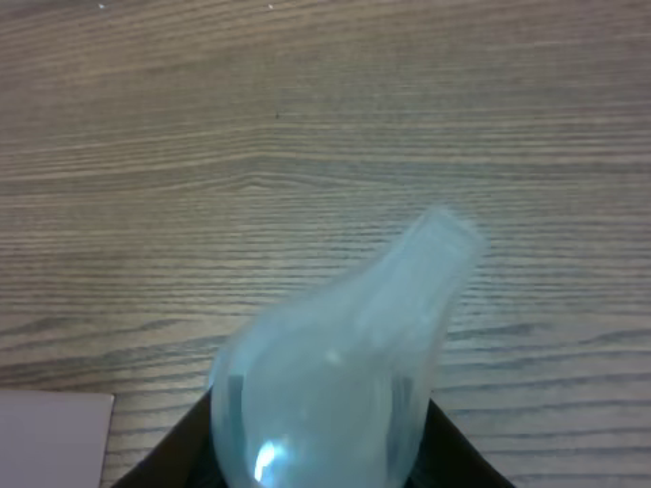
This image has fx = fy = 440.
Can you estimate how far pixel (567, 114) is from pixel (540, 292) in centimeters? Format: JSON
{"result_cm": 10.8}
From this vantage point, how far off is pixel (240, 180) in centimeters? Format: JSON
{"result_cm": 27.3}
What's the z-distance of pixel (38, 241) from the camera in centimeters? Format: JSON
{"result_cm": 28.0}
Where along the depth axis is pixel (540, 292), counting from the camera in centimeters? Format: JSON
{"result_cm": 22.9}
